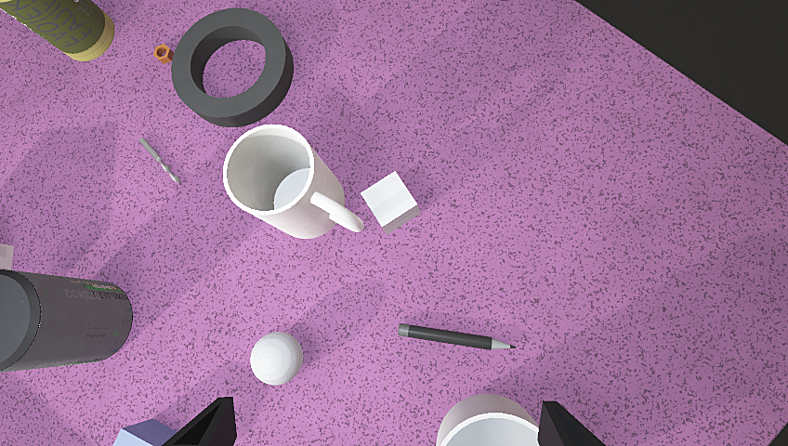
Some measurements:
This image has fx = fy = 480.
fingertips to the drill bit seen at x=159, y=160 - Left 228 millimetres, up 8 millimetres, forward 355 millimetres.
fingertip closer (the can seen at x=59, y=321 or the cube seen at x=391, y=203) - The cube.
the mug seen at x=280, y=177 left-right relation to gripper - Left.
the mug seen at x=280, y=177 distance along gripper axis - 322 millimetres.
forward end effector travel left to the ball seen at x=276, y=358 - 216 millimetres.
the spot at x=610, y=328 vs the pen seen at x=451, y=337 gripper proximity - The pen seen at x=451, y=337.
